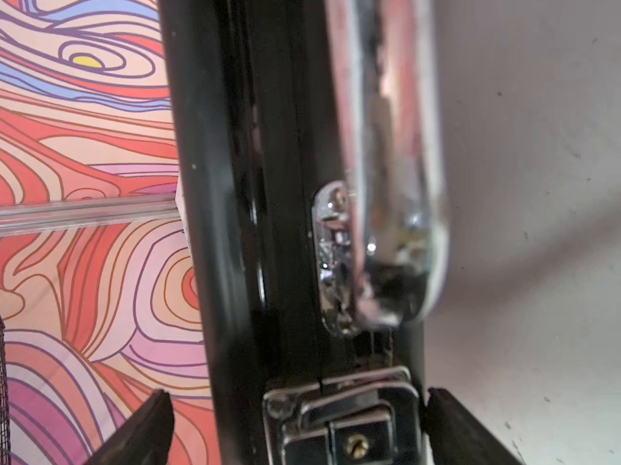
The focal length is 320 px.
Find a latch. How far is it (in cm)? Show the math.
Position in the image: (340, 424)
Edges: (268, 449), (418, 420)
Size in pixels = sqrt((418 - 268)^2 + (449 - 420)^2) = 153 px
Real size: about 4.1 cm
Depth = focal length * real size / size in pixels = 320 * 4.1 / 153 = 8.6 cm
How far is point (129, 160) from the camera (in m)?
0.58
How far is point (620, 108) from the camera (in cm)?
10.7
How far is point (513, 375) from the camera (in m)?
0.15
